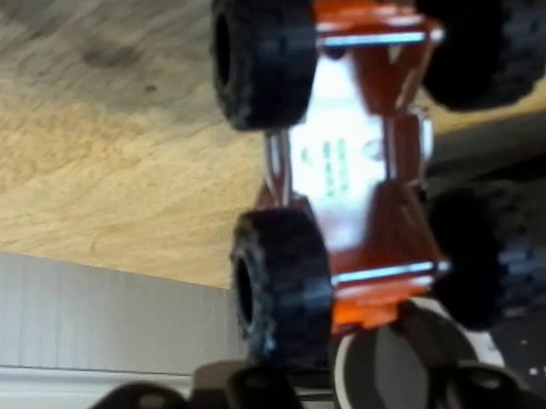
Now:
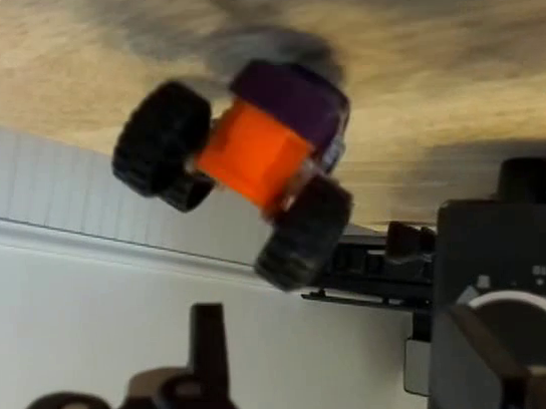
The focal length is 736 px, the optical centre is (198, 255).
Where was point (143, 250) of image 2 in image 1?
[87, 374]
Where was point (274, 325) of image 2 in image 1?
out of view
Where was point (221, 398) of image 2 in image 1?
on the gripper
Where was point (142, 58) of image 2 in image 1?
out of view
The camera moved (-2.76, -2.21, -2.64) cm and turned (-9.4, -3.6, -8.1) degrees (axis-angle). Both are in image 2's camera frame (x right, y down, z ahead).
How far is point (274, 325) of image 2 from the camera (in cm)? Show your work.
Same point in image 1: out of view, so can't triangulate
Depth ≈ 178.0 cm
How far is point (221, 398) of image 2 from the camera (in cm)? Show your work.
Same point in image 1: it moves with the camera, so can't triangulate
Depth ≈ 12.2 cm
